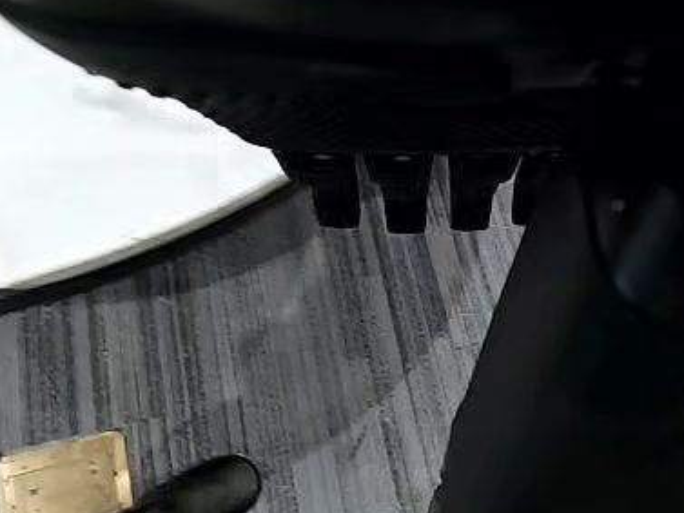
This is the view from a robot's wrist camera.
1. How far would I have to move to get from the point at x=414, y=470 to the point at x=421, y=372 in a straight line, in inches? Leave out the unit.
5
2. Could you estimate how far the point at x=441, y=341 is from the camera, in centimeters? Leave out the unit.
69
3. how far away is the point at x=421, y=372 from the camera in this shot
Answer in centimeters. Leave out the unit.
67
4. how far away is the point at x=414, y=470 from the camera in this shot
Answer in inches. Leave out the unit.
25
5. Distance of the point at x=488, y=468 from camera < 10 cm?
yes
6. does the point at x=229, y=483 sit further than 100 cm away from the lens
no
